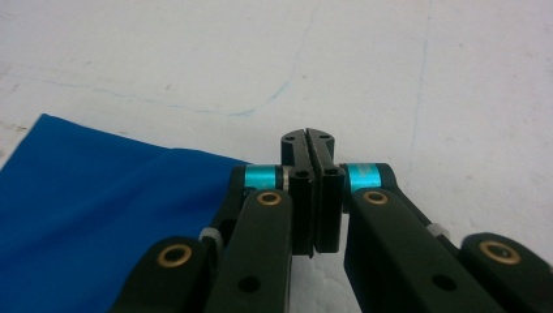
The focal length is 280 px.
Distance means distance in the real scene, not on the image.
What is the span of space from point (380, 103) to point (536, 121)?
2.77 inches

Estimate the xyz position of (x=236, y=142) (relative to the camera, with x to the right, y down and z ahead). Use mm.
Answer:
(-21, -7, 153)

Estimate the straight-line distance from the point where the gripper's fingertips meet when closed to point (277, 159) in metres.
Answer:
0.033

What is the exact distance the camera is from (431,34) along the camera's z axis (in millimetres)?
167

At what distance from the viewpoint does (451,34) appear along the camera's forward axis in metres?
0.165

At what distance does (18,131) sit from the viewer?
0.604 ft

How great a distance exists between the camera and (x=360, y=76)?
16.1cm

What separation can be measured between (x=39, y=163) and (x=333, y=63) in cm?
18.0

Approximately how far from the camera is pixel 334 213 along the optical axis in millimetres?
86

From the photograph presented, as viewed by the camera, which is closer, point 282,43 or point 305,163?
point 305,163

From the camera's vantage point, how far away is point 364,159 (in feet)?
0.449

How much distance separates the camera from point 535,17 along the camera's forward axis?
0.161 meters

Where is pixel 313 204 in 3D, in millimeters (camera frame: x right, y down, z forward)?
(12, 15, 88)

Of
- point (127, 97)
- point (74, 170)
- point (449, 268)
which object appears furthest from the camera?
point (127, 97)

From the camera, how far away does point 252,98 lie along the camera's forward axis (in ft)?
0.544

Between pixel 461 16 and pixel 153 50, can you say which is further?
pixel 153 50

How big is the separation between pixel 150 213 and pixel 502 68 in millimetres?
195

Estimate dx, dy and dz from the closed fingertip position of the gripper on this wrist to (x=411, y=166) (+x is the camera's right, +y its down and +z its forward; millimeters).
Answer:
(54, -2, 19)

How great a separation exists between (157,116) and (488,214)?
0.175 m

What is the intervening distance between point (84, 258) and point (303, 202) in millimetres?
113

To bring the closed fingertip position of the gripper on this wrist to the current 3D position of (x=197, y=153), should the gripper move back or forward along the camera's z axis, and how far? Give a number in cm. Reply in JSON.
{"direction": "forward", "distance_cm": 3.8}

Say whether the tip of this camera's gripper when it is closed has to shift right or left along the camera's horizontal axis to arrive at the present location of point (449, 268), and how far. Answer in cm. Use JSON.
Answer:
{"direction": "right", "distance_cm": 2.3}

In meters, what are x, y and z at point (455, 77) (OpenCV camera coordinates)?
(0.096, -0.042, 0.150)

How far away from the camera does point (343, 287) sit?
0.113m

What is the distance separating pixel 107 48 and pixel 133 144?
10.0 centimetres

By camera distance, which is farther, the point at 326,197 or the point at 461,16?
the point at 461,16

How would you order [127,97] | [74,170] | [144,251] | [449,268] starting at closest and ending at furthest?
[449,268] → [144,251] → [74,170] → [127,97]
